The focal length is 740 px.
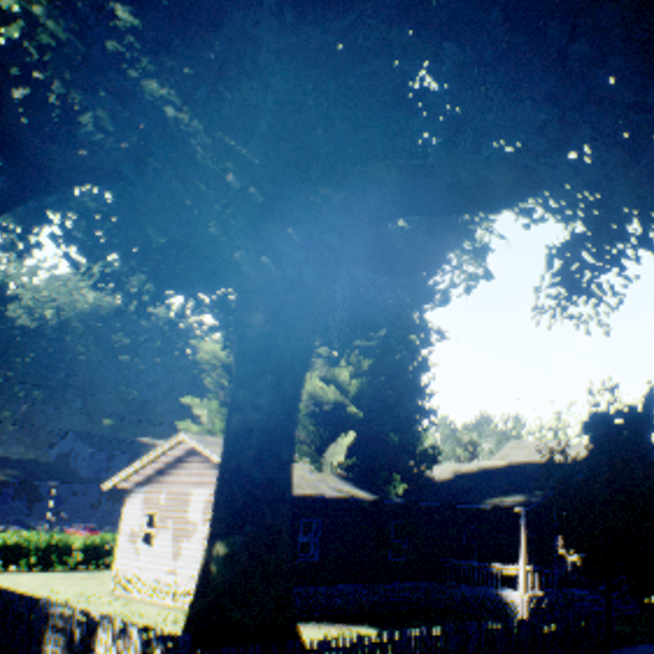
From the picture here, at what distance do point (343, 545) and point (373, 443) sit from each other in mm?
4934

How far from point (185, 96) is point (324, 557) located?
21521 mm

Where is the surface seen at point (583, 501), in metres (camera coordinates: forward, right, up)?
(19.10, 6.76, -4.50)

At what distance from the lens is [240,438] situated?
17.6 metres

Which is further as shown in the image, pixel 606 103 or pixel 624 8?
pixel 624 8

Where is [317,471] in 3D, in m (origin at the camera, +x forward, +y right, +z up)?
(32.65, -0.16, -5.99)

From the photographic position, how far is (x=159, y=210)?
20.1 metres

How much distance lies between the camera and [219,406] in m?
43.1

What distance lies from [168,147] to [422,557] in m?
26.2

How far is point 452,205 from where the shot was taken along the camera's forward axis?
19112 mm

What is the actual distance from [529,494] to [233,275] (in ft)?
75.6

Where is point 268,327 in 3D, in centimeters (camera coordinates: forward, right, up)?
(1813, -126, 8)

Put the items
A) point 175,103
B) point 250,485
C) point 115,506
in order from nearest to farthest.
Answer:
point 175,103
point 250,485
point 115,506

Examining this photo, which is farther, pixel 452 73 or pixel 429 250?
pixel 429 250

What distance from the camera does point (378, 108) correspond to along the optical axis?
1544 cm

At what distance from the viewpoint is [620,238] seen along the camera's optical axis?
26.0 metres

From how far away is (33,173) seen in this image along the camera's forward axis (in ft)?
47.6

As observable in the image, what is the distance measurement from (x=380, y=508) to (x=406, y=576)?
371cm

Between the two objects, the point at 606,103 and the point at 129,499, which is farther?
the point at 129,499

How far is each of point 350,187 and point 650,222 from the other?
1012 centimetres

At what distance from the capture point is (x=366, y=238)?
19.8m

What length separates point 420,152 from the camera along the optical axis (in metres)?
26.1

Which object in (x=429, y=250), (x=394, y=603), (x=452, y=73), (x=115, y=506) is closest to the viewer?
(x=452, y=73)
